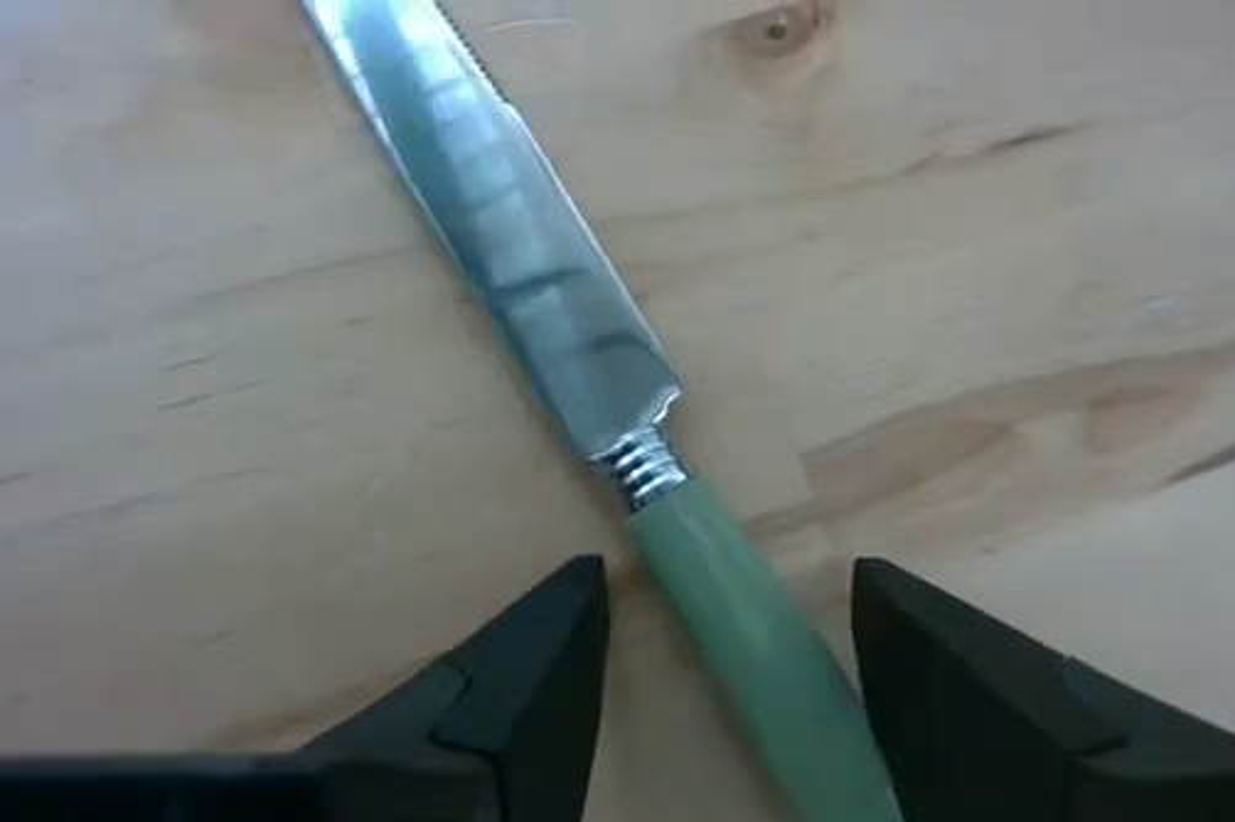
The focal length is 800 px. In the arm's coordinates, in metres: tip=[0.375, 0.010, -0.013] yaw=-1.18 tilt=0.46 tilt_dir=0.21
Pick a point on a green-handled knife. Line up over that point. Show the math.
Green-handled knife: at (754, 646)
Where the gripper would land: (730, 589)
Gap right in the image ≈ 0.000 m
Gap up in the image ≈ -0.007 m
Image right, in the arm's axes = (cos(yaw), sin(yaw)) = (cos(-1.18), sin(-1.18)) = (0.381, -0.925)
Image up, in the arm's axes = (-sin(yaw), cos(yaw)) = (0.925, 0.381)
Move = gap right * image right + gap up * image up = 0.000 * (0.381, -0.925) + (-0.007) * (0.925, 0.381) = (-0.006, -0.003) m
Target = tip + move = (0.375, 0.010) + (-0.006, -0.003) = (0.369, 0.007) m
Distance to move = sqrt((-0.006)^2 + (-0.003)^2) = 0.007 m
Lined up to begin with (within 0.02 m)? 0.007 < 0.02, so yes
